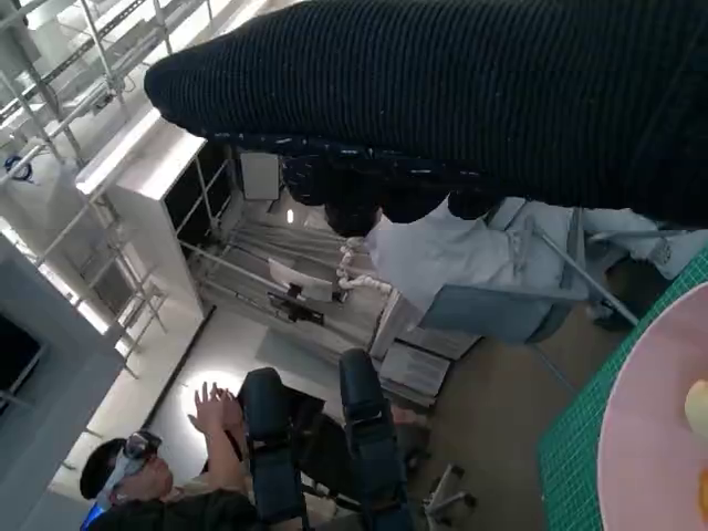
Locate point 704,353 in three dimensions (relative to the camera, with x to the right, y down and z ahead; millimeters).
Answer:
(232, 59, 292)

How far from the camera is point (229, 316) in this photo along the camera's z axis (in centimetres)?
472.2

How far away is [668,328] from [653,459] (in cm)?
8.8

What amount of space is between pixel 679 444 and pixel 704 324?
83 millimetres

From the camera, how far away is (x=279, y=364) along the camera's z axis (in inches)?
179.78

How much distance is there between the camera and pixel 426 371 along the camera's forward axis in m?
4.267

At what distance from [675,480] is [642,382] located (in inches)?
2.44

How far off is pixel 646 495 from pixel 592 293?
3.816ft

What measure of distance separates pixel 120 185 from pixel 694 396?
10.843 ft

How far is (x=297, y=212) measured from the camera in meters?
5.082

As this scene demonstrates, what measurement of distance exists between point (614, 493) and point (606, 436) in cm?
3.6

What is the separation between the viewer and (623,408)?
12.05 inches

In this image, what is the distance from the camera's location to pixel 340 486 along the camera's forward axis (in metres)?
2.568

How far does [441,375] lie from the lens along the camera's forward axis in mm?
4223

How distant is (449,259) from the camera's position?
1333mm

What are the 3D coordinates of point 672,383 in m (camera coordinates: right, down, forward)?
(0.219, 0.082, 0.303)

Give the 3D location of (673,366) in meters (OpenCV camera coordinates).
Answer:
(0.219, 0.070, 0.302)

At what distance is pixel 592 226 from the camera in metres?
1.442
